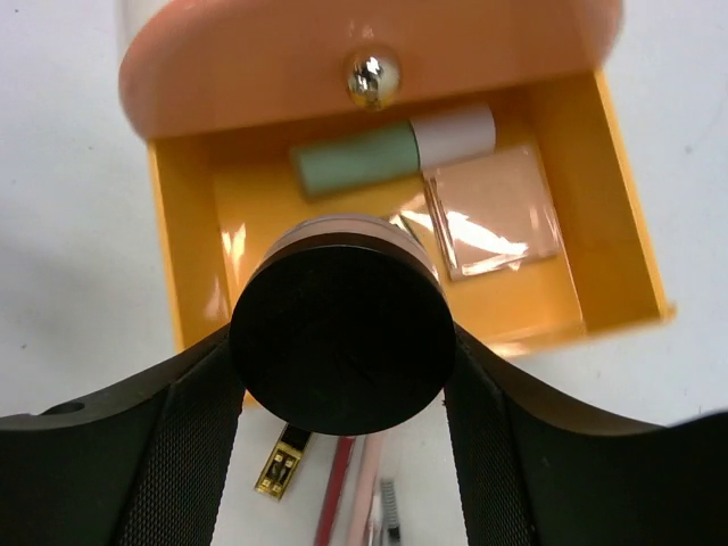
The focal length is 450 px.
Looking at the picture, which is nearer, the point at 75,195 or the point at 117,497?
the point at 117,497

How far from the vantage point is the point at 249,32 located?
0.145m

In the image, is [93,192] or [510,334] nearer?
[510,334]

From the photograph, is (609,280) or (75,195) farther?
(75,195)

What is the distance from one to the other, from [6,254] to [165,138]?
276 mm

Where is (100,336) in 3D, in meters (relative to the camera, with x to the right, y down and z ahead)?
(-0.221, 0.047, 0.371)

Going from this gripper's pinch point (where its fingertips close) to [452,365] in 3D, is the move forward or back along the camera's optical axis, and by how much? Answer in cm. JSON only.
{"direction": "back", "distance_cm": 2.3}

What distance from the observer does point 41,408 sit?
36.6 cm

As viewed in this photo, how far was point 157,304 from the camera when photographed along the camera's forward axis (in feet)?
1.220

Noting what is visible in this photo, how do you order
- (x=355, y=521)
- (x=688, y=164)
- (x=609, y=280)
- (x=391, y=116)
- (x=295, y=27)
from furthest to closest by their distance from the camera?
(x=688, y=164)
(x=355, y=521)
(x=391, y=116)
(x=609, y=280)
(x=295, y=27)

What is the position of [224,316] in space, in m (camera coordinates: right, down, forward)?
(-0.080, 0.021, 0.254)

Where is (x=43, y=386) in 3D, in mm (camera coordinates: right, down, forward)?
(-268, 89, 368)

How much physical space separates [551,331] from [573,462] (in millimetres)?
222

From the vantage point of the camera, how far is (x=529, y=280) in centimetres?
26.4

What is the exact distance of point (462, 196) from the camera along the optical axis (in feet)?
0.871

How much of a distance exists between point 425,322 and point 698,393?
0.346 meters

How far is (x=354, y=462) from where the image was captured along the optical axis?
35.0 cm

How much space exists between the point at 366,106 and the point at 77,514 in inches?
5.95

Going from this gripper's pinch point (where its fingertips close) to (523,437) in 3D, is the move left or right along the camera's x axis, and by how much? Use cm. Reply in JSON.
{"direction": "right", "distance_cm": 3.2}

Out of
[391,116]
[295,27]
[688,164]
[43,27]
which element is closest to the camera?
[295,27]

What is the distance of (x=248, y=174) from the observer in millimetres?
276

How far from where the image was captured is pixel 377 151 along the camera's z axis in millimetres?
253

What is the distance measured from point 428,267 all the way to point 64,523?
0.098 m

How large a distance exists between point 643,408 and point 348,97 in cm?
33.3

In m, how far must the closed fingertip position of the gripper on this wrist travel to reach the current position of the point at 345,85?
0.093

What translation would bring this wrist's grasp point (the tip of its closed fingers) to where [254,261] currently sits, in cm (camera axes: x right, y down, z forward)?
(-6.1, -2.8, 12.3)

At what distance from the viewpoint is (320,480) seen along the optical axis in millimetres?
352
